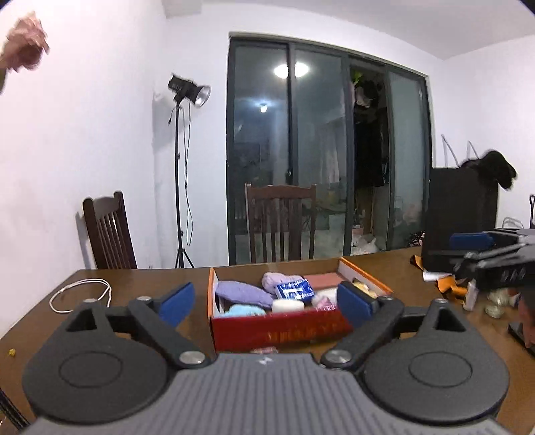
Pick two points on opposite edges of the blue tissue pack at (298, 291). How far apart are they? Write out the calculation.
Actual size ≈ 7.5 cm
Endpoints: (278, 297), (312, 287)
Apparent size = sqrt((312 - 278)^2 + (297 - 287)^2) = 35 px
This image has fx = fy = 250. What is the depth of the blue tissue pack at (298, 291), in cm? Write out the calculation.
Depth = focal length * actual size / apparent size = 250 * 7.5 / 35 = 53.6 cm
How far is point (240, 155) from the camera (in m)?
2.043
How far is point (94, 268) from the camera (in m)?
0.775
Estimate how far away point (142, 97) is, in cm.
135.7
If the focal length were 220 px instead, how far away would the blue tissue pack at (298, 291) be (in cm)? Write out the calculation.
Depth = focal length * actual size / apparent size = 220 * 7.5 / 35 = 47.1 cm
